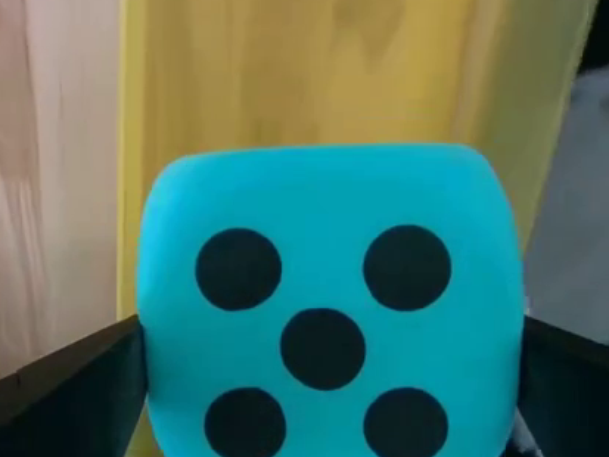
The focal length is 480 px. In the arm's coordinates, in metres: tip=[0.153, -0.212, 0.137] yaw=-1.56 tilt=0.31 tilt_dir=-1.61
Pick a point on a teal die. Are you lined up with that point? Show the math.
Teal die: at (319, 332)
Going straight down, the gripper lands at: (329, 330)
Gap right in the image ≈ -0.008 m
Gap up in the image ≈ 0.008 m
Image right, in the arm's axes = (cos(yaw), sin(yaw)) = (cos(-1.56), sin(-1.56)) = (0.011, -1.000)
Image up, in the arm's axes = (-sin(yaw), cos(yaw)) = (1.000, 0.011)
Move = gap right × image right + gap up × image up = -0.008 × (0.011, -1.000) + 0.008 × (1.000, 0.011) = (0.008, 0.008) m
Target = tip + move = (0.153, -0.212) + (0.008, 0.008) = (0.161, -0.204) m
Length of the move = √(0.008² + 0.008²) = 0.011 m
Lined up (within 0.02 m)? 0.011 < 0.02, so yes
